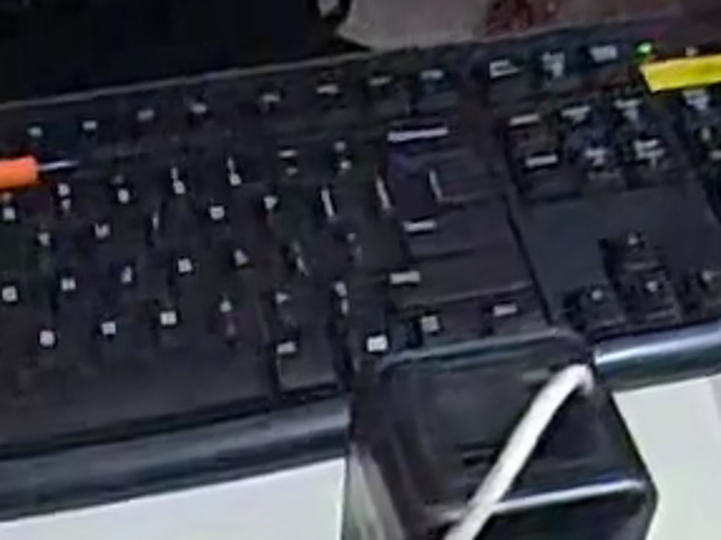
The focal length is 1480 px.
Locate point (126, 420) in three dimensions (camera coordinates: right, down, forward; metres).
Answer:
(-0.072, 0.046, 0.452)

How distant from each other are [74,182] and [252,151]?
0.061 metres

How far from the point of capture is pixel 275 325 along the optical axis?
469mm

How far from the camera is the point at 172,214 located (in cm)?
48.9

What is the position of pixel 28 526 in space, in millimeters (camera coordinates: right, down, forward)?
(-101, 78, 441)

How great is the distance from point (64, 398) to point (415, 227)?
0.129 meters

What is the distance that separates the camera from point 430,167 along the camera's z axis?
513 millimetres

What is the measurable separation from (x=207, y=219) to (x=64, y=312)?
0.058 m

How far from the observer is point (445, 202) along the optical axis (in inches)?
19.83

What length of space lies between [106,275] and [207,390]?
0.052 meters

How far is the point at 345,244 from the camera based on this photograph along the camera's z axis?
48.9cm

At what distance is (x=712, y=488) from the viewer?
46.9cm

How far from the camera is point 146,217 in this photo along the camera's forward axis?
48.8 centimetres

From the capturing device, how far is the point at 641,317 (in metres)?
0.487

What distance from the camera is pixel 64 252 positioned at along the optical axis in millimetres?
478

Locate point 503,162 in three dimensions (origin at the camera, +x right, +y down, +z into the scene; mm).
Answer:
(48, -36, 518)
